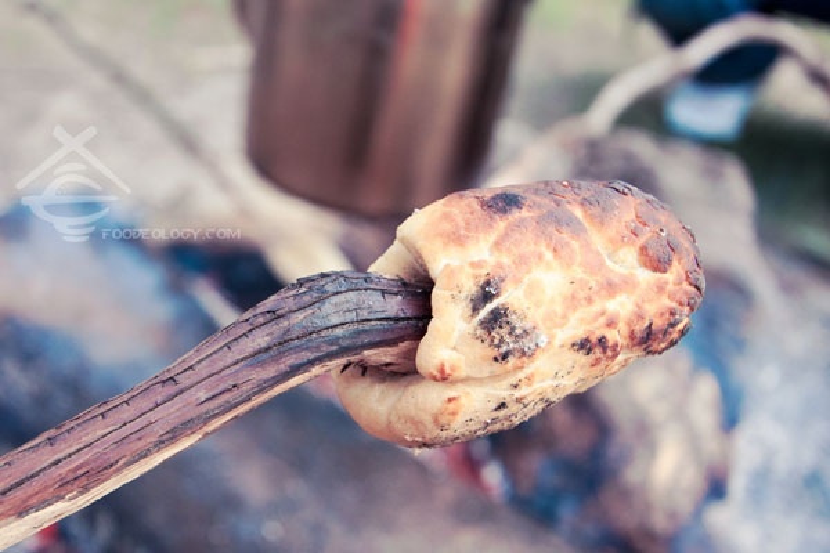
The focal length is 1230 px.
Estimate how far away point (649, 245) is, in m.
0.32
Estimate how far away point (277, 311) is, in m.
0.29
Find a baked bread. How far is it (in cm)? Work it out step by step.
Position in the image: (526, 306)
Edge pixels: (343, 402), (678, 223)
Size in the image = sqrt((678 - 343)^2 + (402 - 223)^2) = 380 px
Actual size ≈ 9.5 cm
Depth = focal length * actual size / size in the image = 1230 * 9.5 / 380 = 30.8 cm
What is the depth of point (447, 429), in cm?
31.0
